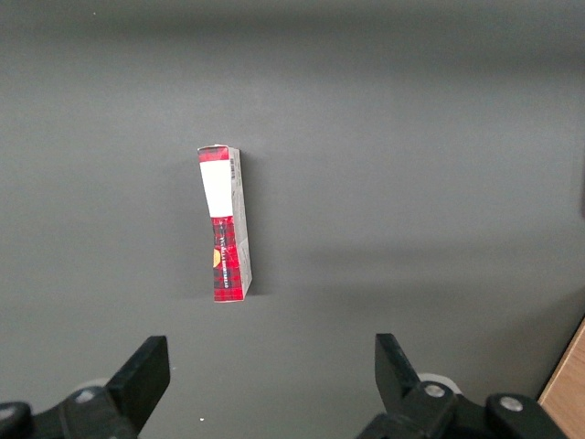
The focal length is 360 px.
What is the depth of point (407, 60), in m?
0.499
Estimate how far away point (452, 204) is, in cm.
53.7
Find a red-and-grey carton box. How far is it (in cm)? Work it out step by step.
Pixel: (224, 224)
Edge pixels: (217, 144), (235, 300)
Size in the image = √((235 − 217)² + (300 − 144)²) = 157 px
Physical size ≈ 21.0 cm
Distance = focal length × physical size ÷ size in the image = 360 × 21.0 ÷ 157 = 48.2 cm
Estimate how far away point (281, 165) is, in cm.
52.7
